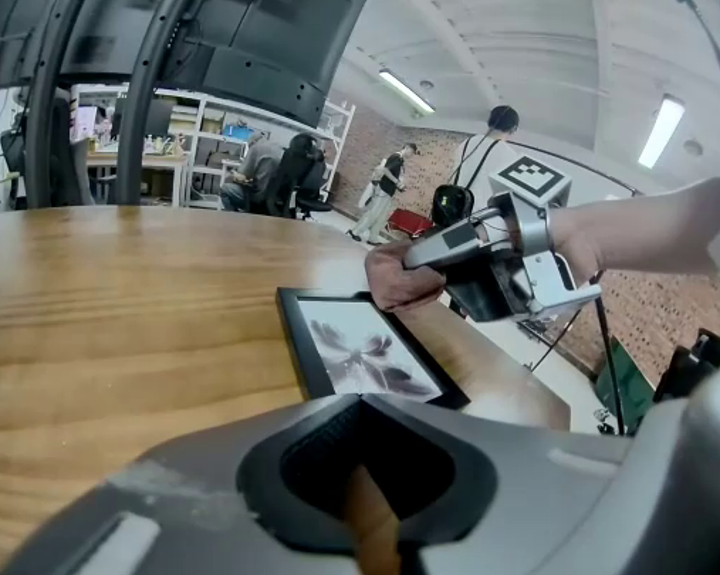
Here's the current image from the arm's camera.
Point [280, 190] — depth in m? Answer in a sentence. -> The depth is 1.778 m.
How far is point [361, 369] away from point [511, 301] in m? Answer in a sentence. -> They're about 0.175 m apart.
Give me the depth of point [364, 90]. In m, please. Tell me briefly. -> Estimated at 3.048 m.
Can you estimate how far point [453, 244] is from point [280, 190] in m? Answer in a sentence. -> That's roughly 1.967 m.
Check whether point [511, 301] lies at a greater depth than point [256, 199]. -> No
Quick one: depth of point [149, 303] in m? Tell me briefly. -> Approximately 0.129 m.
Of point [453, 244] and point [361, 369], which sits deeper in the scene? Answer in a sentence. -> Point [453, 244] lies farther out.
